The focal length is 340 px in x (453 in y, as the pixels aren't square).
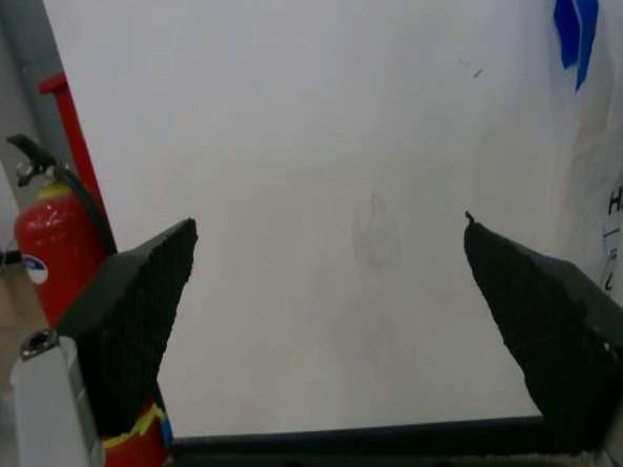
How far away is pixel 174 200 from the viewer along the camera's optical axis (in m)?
0.47

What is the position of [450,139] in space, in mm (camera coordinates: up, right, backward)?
(87, 169, -418)

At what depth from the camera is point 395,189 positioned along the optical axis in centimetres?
44.1

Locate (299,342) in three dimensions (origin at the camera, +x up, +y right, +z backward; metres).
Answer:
(-0.123, -0.017, -0.514)

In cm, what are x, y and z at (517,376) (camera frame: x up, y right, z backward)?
(-15.2, 29.1, -48.7)

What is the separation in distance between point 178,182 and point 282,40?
20.2cm

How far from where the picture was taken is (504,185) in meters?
0.42

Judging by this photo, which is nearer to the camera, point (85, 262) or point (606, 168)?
point (606, 168)

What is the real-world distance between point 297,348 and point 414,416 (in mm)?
194

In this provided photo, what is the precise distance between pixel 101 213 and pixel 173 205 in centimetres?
13.5

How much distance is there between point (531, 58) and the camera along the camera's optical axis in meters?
0.39

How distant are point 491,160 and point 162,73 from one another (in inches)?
16.55

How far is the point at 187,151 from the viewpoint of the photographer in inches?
17.89

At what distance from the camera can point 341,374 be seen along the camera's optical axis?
0.52 meters

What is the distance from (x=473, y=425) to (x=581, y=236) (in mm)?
247

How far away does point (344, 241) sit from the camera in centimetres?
46.6

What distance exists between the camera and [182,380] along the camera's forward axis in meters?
0.56

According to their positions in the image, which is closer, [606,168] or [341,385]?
[606,168]

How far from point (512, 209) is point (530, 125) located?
0.08 metres

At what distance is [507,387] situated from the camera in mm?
493
